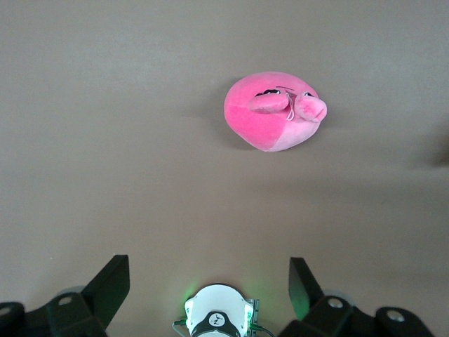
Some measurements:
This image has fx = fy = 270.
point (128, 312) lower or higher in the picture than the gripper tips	lower
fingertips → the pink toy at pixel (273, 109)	30.0 centimeters
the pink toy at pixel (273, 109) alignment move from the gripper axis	right: 8.1 centimeters, up: 13.4 centimeters
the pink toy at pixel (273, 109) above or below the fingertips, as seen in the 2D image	above
